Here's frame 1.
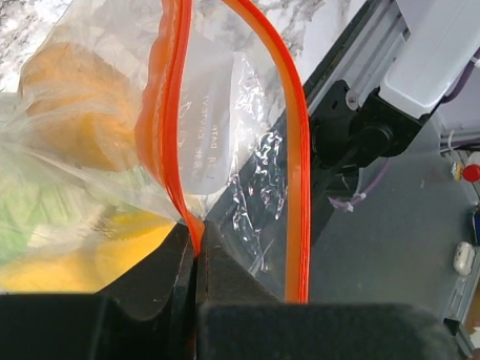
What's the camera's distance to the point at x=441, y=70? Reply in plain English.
14.7 inches or so.

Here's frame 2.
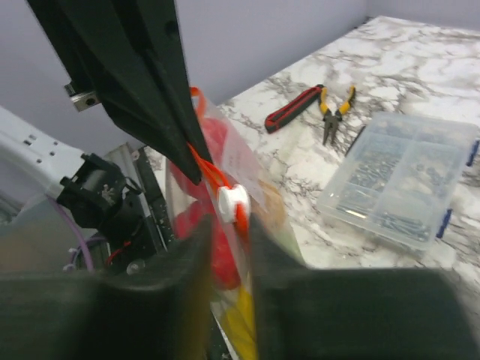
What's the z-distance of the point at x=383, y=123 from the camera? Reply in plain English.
17.3 inches from the camera.

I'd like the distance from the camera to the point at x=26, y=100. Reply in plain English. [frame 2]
Somewhere near 23.0 inches.

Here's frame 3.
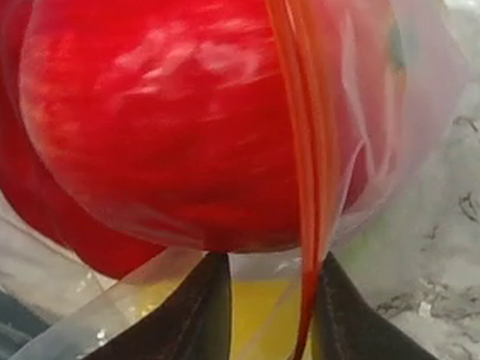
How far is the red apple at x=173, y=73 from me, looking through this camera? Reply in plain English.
Depth: 4.4 inches.

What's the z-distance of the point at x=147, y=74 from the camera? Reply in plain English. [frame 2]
Its depth is about 5.9 inches.

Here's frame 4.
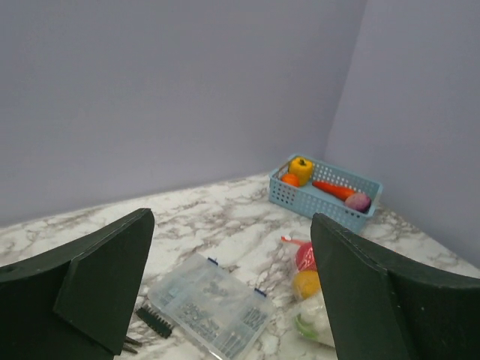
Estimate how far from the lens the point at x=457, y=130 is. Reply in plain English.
Estimated at 29.7 inches.

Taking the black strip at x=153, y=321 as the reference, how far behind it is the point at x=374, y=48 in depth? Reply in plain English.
About 15.4 inches.

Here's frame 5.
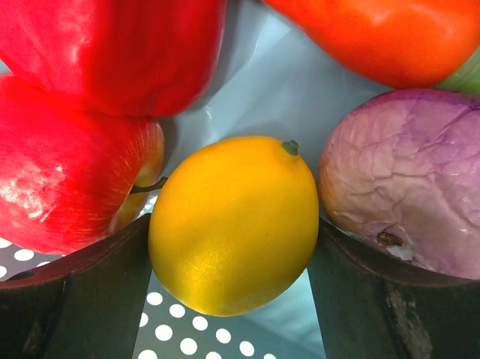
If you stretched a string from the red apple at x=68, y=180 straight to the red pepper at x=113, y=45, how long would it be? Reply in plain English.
Roughly 1.9 inches in a straight line.

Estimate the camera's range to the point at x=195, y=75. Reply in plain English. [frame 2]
Around 27.7 inches.

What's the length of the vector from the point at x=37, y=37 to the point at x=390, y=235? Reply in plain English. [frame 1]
About 22.2 inches apart.

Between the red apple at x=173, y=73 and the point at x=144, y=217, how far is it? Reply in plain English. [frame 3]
Approximately 1.1 inches.

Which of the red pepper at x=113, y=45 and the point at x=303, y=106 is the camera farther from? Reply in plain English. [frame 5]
It would be the point at x=303, y=106.

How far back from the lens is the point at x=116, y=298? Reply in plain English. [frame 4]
Looks like 4.3 inches.

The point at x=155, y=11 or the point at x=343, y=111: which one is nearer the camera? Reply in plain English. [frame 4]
The point at x=155, y=11 is closer to the camera.

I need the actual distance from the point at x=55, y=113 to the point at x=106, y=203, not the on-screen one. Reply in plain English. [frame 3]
Estimated: 0.7 inches.

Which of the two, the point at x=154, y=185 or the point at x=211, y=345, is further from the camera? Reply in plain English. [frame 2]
That's the point at x=154, y=185.

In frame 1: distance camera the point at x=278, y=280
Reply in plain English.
Estimated at 19.5 inches.

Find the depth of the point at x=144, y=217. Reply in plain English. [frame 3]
I'd estimate 5.0 inches.

